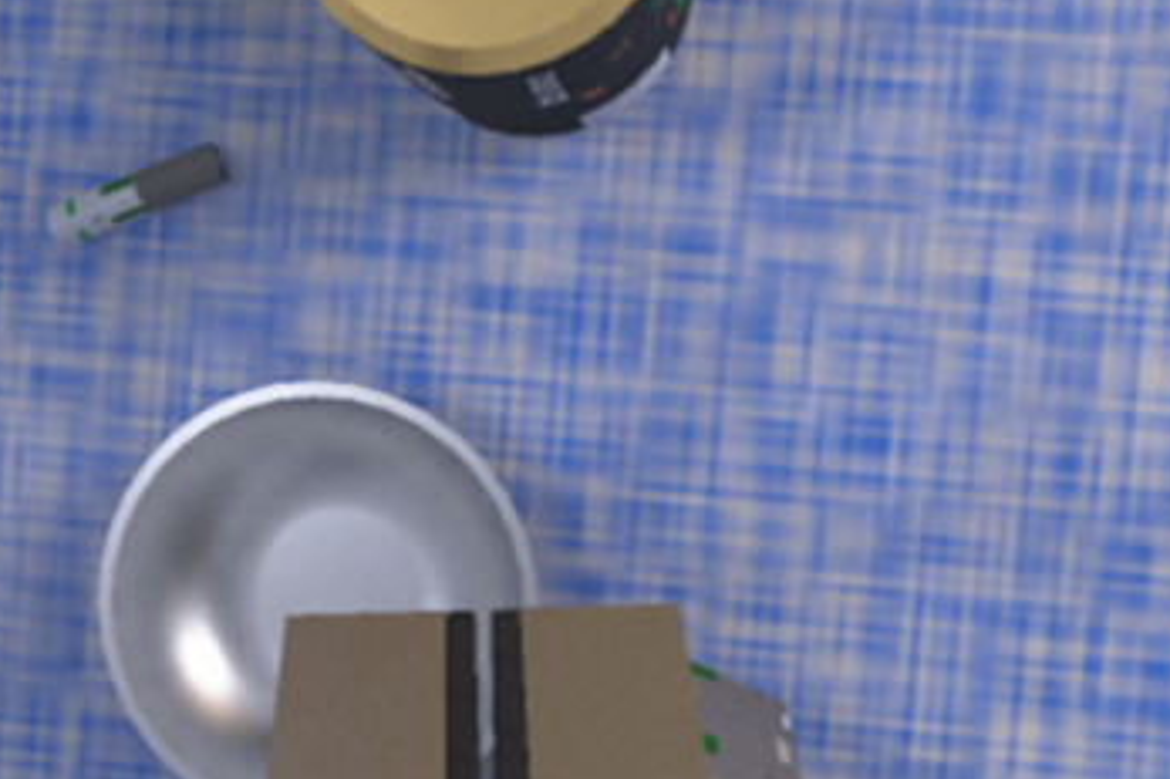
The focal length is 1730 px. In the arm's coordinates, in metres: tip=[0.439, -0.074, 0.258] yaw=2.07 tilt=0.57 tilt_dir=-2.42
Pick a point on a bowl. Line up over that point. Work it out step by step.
Bowl: at (281, 544)
Going straight down, the gripper lands at: (658, 432)
Offset right in the picture ≈ -0.091 m
Offset up in the picture ≈ -0.025 m
Picture right, in the arm's axes = (cos(yaw), sin(yaw)) = (cos(2.07), sin(2.07)) = (-0.479, 0.878)
Picture up, in the arm's axes = (-sin(yaw), cos(yaw)) = (-0.878, -0.479)
Move = offset right × picture right + offset up × picture up = -0.091 × (-0.479, 0.878) + (-0.025) × (-0.878, -0.479) = (0.066, -0.068) m
Goal = tip + move = (0.439, -0.074) + (0.066, -0.068) = (0.505, -0.142) m
Length of the move = √(0.066² + (-0.068)²) = 0.095 m
Lined up before moving (within 0.02 m)? 0.095 ≥ 0.02, so no
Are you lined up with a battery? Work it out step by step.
Battery: at (139, 193)
Going straight down, the gripper lands at: (658, 432)
Offset right in the picture ≈ -0.122 m
Offset up in the picture ≈ 0.060 m
Picture right, in the arm's axes = (cos(yaw), sin(yaw)) = (cos(2.07), sin(2.07)) = (-0.479, 0.878)
Picture up, in the arm's axes = (-sin(yaw), cos(yaw)) = (-0.878, -0.479)
Move = offset right × picture right + offset up × picture up = -0.122 × (-0.479, 0.878) + 0.060 × (-0.878, -0.479) = (0.006, -0.136) m
Goal = tip + move = (0.439, -0.074) + (0.006, -0.136) = (0.445, -0.210) m
Length of the move = √(0.006² + (-0.136)²) = 0.136 m
Lined up (within 0.02 m)? 0.136 ≥ 0.02, so no
